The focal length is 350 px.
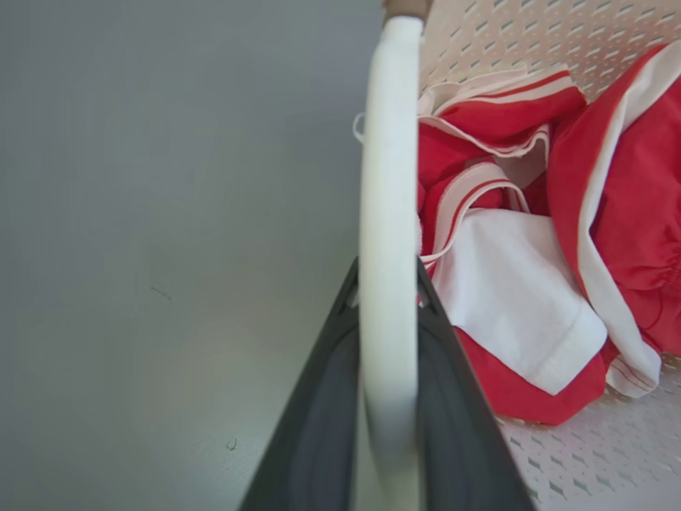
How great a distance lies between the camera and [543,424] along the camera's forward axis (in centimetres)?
17.0

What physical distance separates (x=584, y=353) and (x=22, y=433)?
332mm

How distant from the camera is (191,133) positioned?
22.6 cm

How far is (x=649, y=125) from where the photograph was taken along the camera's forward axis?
0.128 meters

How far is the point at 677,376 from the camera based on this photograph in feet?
0.625

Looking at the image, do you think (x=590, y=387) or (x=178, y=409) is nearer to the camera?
(x=590, y=387)

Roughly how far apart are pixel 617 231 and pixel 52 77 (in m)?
0.328

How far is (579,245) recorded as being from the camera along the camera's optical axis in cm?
13.9

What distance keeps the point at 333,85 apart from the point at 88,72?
6.06 inches

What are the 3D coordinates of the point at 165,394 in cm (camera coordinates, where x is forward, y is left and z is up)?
(23.1, 11.0, -8.8)

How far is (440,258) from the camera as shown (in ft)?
0.527

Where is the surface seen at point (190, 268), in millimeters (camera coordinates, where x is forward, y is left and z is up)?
(229, 94, -8)

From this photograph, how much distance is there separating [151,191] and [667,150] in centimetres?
27.2

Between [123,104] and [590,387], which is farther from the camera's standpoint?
[123,104]

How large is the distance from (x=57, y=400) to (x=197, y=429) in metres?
0.088

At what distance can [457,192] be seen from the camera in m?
0.163

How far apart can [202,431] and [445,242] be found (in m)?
0.200

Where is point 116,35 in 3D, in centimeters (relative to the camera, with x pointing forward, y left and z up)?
(22.3, 14.2, 14.0)

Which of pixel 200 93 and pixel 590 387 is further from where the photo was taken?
pixel 200 93

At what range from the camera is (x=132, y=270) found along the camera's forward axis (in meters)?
0.227

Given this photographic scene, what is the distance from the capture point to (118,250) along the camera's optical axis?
0.226 metres
